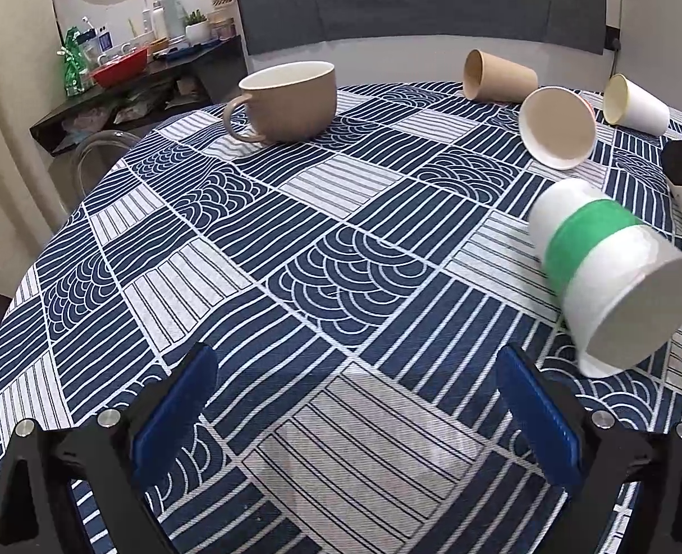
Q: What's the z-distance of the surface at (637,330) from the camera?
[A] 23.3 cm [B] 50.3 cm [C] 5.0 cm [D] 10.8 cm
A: [D]
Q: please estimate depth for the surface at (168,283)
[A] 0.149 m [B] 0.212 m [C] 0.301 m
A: [B]
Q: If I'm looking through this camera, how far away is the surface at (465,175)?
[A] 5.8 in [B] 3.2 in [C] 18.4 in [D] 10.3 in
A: [D]
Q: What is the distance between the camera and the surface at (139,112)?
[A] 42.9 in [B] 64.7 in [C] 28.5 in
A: [C]
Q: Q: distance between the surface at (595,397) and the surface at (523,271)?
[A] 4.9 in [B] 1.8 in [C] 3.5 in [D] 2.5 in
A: [C]
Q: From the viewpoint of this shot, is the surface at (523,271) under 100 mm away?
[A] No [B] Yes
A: [A]
